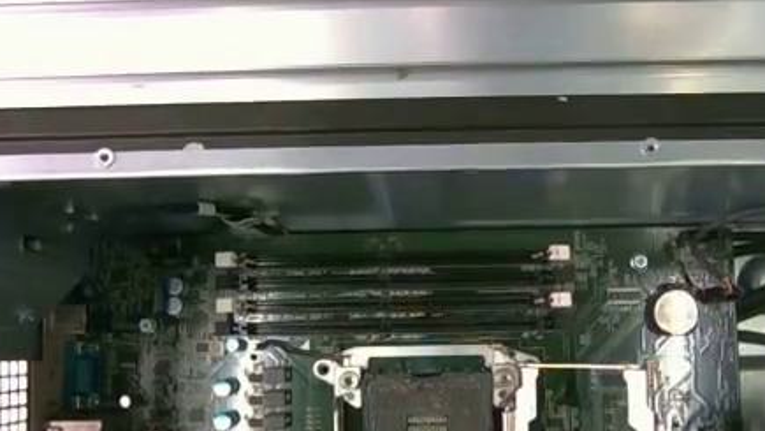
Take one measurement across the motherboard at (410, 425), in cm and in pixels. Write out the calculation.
Physical size ≈ 30.3 cm
Edges: (44, 427), (739, 424)
Size in the image = √((739 − 44)² + (427 − 424)²) = 695 px
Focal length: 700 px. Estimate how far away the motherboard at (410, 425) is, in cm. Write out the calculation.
Distance = focal length × physical size / size in the image = 700 × 30.3 / 695 = 30.5 cm
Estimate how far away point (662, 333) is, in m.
0.319
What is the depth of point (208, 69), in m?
0.352
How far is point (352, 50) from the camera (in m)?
0.353
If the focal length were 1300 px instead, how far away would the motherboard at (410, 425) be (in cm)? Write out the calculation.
Distance = focal length × physical size / size in the image = 1300 × 30.3 / 695 = 56.7 cm
